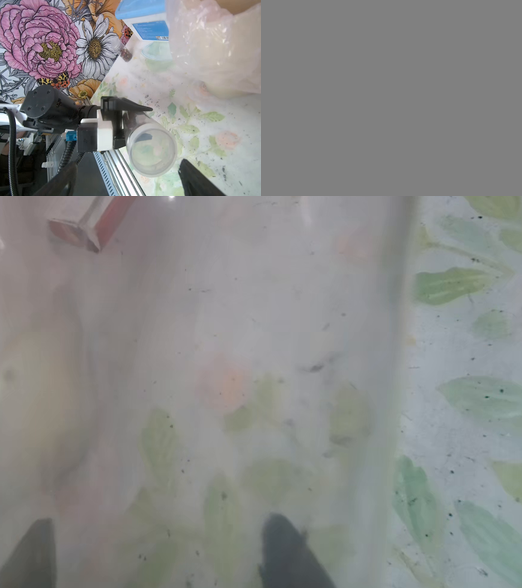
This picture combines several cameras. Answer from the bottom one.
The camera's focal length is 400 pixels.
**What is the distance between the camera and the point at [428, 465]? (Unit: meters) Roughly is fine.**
Roughly 0.27 m from the viewpoint.

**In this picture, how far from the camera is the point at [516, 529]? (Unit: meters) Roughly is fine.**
The point at [516, 529] sits about 0.26 m away.

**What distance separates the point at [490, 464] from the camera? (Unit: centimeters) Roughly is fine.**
Close to 27 cm.

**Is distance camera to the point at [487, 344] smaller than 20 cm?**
No.

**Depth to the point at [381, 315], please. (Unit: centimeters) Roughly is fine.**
About 32 cm.

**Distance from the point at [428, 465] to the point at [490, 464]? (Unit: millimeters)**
About 30 mm, straight-line.

